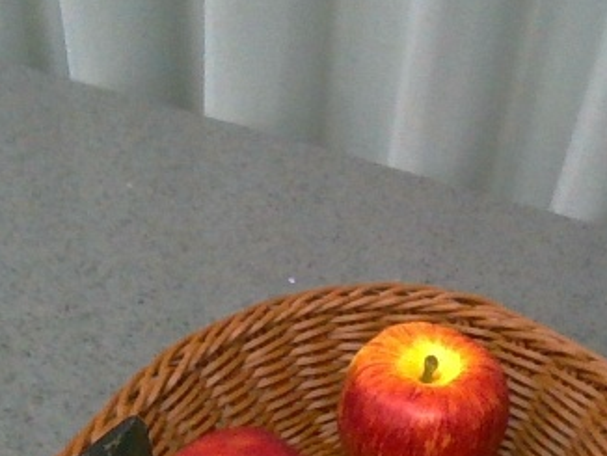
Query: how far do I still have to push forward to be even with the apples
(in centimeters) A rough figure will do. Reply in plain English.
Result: Counting only the direction the gripper points, the apples is ahead of the jaw tips by 14 centimetres.
